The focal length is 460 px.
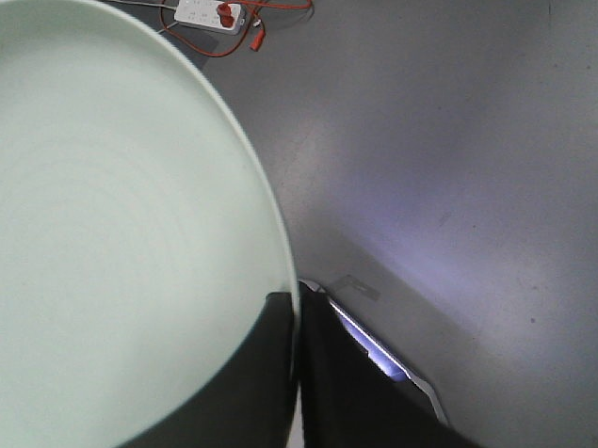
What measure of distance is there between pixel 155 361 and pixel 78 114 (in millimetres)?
85

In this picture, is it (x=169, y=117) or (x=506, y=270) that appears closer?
(x=169, y=117)

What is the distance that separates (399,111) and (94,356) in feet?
3.508

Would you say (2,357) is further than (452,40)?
No

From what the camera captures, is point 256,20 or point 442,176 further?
point 256,20

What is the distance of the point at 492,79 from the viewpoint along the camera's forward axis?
1071 mm

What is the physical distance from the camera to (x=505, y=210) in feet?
3.336

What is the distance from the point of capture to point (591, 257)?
95.1 cm

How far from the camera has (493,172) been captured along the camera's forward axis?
1.036 meters

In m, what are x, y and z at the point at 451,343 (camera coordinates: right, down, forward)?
(0.328, 0.256, 1.013)

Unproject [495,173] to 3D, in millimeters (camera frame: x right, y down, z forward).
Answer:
(437, -113, 1034)

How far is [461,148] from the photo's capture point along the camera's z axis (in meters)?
1.066

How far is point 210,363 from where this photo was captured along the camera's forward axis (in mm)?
144

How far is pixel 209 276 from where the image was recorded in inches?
5.73

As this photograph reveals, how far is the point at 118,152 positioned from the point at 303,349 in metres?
0.094

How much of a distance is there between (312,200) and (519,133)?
0.497 meters

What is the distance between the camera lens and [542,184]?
1.000 m

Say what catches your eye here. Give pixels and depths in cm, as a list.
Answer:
- plate [110, 233]: 15.6 cm
